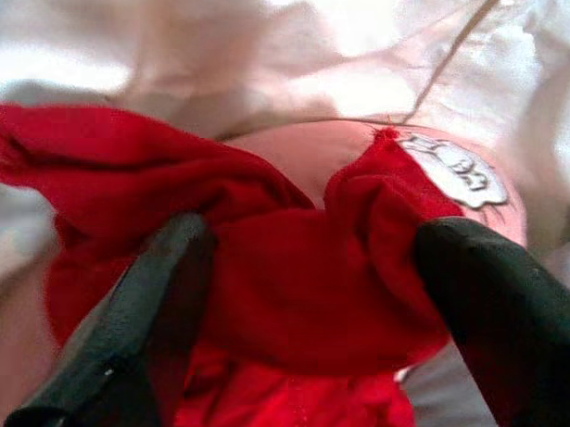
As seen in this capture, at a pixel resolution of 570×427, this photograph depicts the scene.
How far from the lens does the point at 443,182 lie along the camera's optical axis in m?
0.167

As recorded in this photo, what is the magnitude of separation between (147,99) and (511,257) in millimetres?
121

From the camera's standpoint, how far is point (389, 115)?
0.648ft

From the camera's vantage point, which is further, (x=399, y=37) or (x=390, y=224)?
(x=399, y=37)

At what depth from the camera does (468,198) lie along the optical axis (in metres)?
0.170

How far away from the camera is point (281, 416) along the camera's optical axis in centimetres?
12.1

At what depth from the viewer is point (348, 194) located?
0.345ft

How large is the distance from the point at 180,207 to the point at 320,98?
0.334ft

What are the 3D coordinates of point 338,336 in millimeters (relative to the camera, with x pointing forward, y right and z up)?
(98, 14, -32)

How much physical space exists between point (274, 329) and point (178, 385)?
33 millimetres

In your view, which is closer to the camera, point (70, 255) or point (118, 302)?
point (118, 302)

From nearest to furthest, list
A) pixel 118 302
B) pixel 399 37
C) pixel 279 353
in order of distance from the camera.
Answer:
pixel 118 302, pixel 279 353, pixel 399 37

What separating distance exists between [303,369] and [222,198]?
0.052 meters

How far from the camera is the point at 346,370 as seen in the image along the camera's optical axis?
0.096 meters

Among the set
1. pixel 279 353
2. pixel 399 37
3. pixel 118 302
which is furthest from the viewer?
pixel 399 37

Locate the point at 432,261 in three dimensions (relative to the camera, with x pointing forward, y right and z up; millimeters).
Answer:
(91, 36, -12)

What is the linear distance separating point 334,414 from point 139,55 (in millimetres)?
137

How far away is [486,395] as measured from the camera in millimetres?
76

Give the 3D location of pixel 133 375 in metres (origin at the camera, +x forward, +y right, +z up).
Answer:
(0.056, -0.022, -0.024)

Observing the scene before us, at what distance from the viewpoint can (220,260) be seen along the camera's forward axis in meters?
0.102

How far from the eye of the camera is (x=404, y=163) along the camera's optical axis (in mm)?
153

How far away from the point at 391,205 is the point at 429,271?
0.065 feet

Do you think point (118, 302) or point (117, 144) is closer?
point (118, 302)
